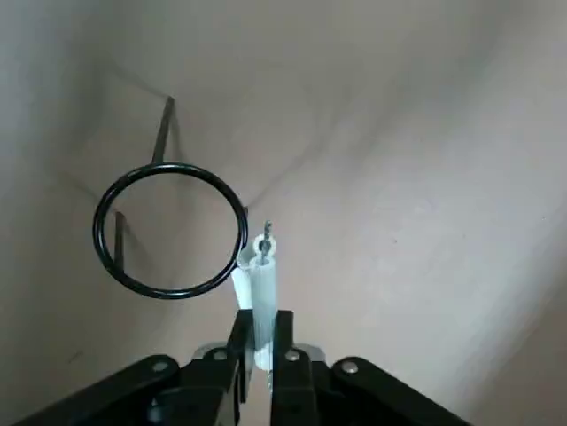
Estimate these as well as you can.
How far is the clay triangle at (255, 267) away from the tripod at (171, 230) in millimetres? A rough figure will do.
Answer: 198 mm
What's the range from the camera to the clay triangle at (255, 267) in millimetres? A rough figure will do.
Answer: 142 mm
the depth at the point at (117, 45) in millimetres? A rough figure will do.
Answer: 254 mm
Estimate the camera's range to the tripod at (171, 230). I need it in millimetres. A rough figure will do.
Answer: 317 mm
Tell me which of the point at (3, 208) and the point at (159, 171) is more distant from the lens.
Answer: the point at (3, 208)
Please tell me the depth of the point at (537, 38) as seen from the camera. I need it in millimetres. A rough figure will do.
Answer: 326 mm
